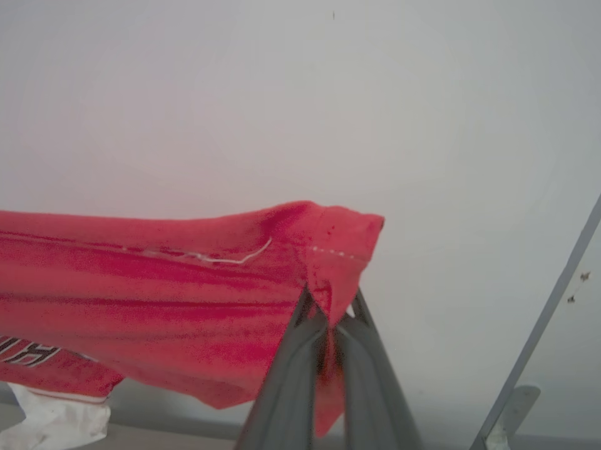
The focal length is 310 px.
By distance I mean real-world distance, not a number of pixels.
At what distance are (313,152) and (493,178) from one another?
176 mm

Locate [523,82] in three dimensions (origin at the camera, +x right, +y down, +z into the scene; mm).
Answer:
(209, -134, 269)

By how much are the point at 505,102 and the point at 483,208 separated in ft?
0.336

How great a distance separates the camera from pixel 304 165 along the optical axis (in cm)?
29.9

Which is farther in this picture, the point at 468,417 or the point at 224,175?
the point at 468,417

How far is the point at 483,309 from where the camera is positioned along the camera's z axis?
0.359 metres

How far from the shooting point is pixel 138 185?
0.329 m

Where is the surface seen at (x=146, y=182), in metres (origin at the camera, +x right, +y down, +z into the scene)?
(-0.158, -0.044, 0.329)

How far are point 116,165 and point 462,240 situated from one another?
37.8cm

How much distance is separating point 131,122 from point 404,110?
28.8 cm

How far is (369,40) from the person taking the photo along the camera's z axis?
31.0 centimetres

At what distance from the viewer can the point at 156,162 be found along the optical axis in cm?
33.2

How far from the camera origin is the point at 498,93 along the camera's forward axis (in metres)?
0.272

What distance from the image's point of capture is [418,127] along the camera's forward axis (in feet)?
0.923

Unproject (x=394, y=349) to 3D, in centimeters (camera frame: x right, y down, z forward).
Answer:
(12.5, 16.5, 40.1)

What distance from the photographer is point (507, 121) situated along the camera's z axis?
0.272 m

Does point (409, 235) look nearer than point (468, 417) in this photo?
Yes

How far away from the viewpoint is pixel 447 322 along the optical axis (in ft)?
1.219

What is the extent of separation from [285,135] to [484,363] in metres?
0.402

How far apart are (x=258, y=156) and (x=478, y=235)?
242 mm

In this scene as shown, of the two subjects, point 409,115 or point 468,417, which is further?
point 468,417
